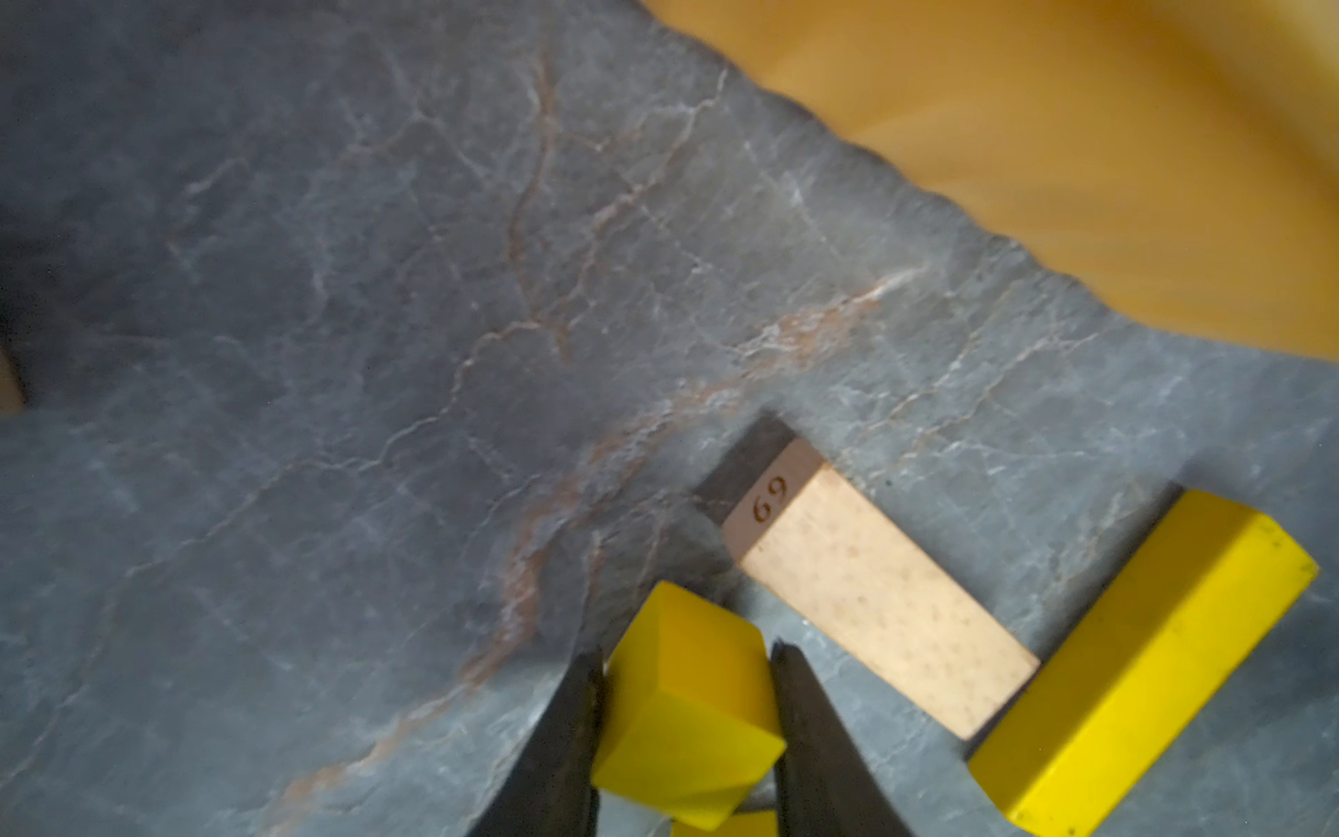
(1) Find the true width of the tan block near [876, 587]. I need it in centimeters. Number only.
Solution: 2.4
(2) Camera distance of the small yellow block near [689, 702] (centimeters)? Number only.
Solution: 7.1
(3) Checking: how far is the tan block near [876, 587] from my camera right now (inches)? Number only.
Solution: 3.6
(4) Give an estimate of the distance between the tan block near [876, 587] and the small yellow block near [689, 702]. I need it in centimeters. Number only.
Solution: 4.4
